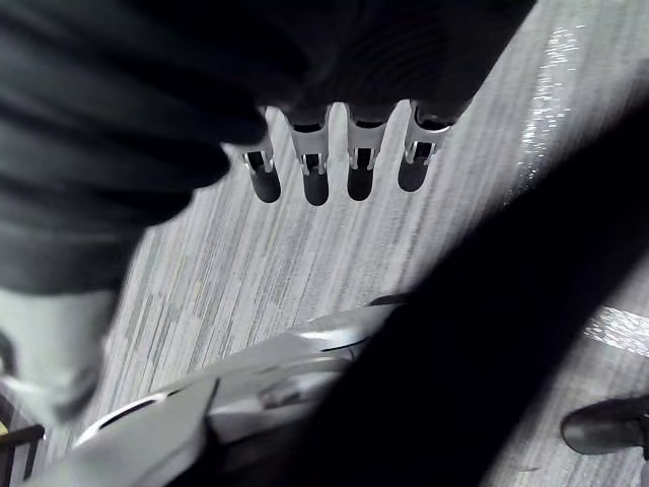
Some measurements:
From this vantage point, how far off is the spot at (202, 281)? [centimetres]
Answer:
Approximately 83.7 centimetres.
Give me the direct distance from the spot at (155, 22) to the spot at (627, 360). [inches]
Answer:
Approximately 26.2 inches.
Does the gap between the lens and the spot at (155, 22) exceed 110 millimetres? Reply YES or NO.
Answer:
NO.
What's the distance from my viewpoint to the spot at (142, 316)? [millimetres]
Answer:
Approximately 939 millimetres.
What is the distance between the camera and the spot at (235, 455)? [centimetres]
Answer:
Approximately 10.2 centimetres.
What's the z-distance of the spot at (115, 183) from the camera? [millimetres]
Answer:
Approximately 61 millimetres.
